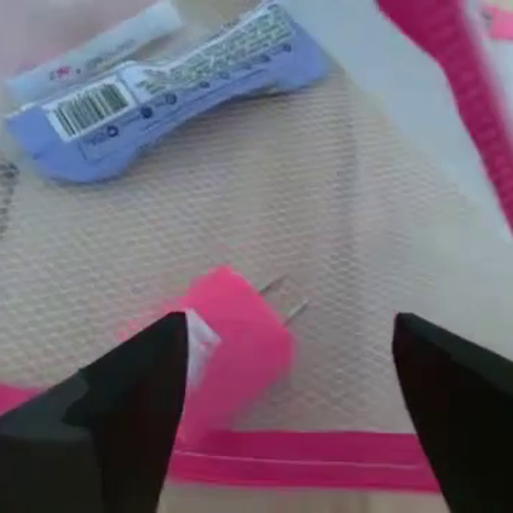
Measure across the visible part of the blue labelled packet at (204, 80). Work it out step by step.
Actual size ~ 12.7 cm
Opposite edges: (29, 156), (309, 36)
Size in pixels = sqrt((309 - 29)**2 + (156 - 36)**2) = 305 px
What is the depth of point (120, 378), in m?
0.07
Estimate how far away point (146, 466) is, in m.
0.07
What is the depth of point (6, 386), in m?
0.14
